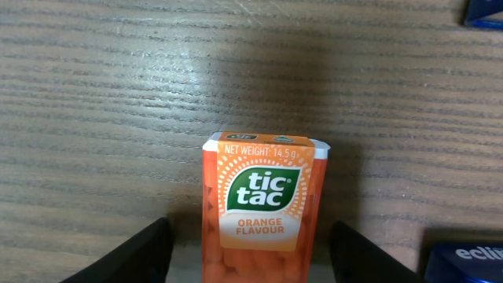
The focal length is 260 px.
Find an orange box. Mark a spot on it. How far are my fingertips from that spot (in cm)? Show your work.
Where the fingertips would meet: at (246, 236), depth: about 9.6 cm
Orange box: at (264, 168), depth: about 7.3 cm
Forward = object depth - fingertip depth = 7.3 - 9.6 = -2.3 cm
Right of the fingertips: about 0.5 cm
Down from the fingertips: about -2.8 cm
Total distance = sqrt(forward^2 + right^2 + down^2) = sqrt((-2.3)^2 + 0.5^2 + (-2.8)^2) = 3.7 cm
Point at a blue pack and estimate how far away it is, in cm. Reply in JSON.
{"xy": [464, 262], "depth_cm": 8.8}
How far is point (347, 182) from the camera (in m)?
0.09
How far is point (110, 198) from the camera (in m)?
0.09
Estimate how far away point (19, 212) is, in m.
0.10
